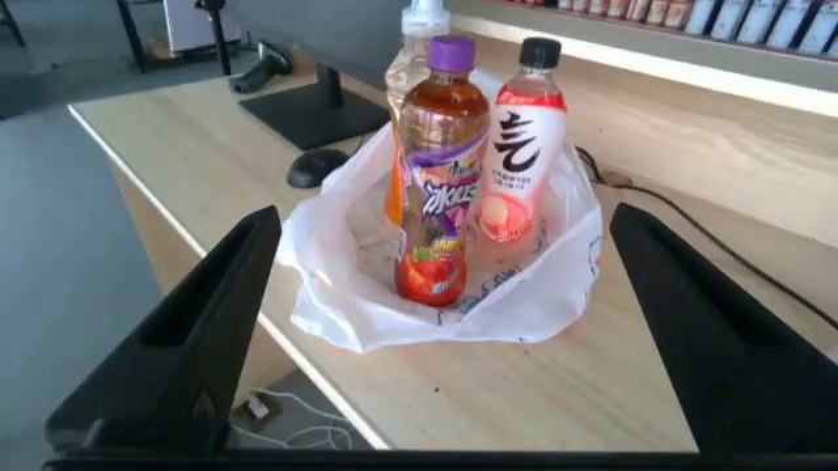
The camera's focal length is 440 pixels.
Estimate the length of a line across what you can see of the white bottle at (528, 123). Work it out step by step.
Actual span ≈ 19.1 cm
Edge pixels: (501, 267), (544, 40)
Span in the image = sqrt((544 - 501)^2 + (267 - 40)^2) = 231 px
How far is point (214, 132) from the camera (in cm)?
65.0
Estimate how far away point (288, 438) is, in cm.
118.1
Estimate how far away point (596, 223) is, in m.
0.382
